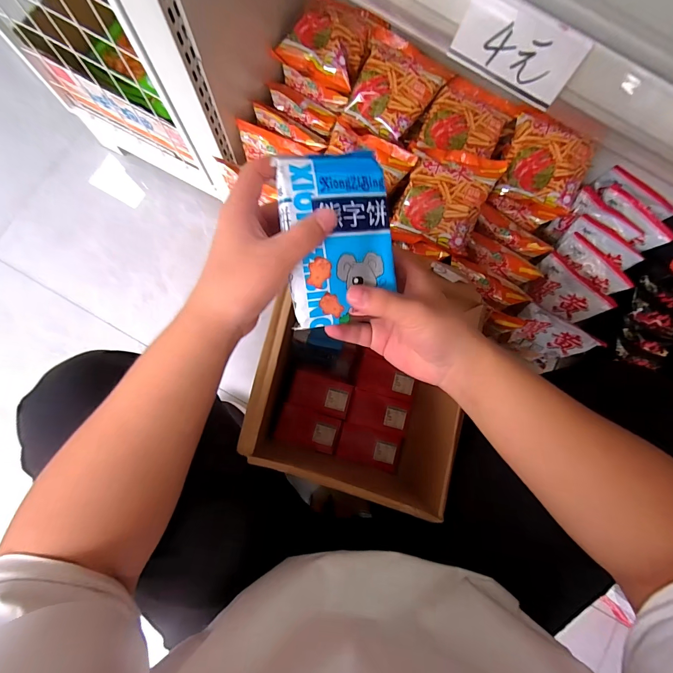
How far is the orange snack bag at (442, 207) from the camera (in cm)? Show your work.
Edge pixels: (472, 153), (432, 242)
Actual span: about 15.0 cm
Span in the image = sqrt((472 - 432)^2 + (242 - 153)^2) = 98 px
Focal length: about 350 px
Distance = focal length * actual span / span in the image = 350 * 15.0 / 98 = 53.6 cm
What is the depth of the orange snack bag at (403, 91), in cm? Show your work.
Edge pixels: (411, 45), (353, 126)
Actual span: about 15.9 cm
Span in the image = sqrt((411 - 353)^2 + (126 - 45)^2) = 100 px
Distance = focal length * actual span / span in the image = 350 * 15.9 / 100 = 55.6 cm
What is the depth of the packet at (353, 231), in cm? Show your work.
Edge pixels: (326, 155), (345, 322)
Actual span: about 14.1 cm
Span in the image = sqrt((345 - 326)^2 + (322 - 155)^2) = 168 px
Distance = focal length * actual span / span in the image = 350 * 14.1 / 168 = 29.4 cm
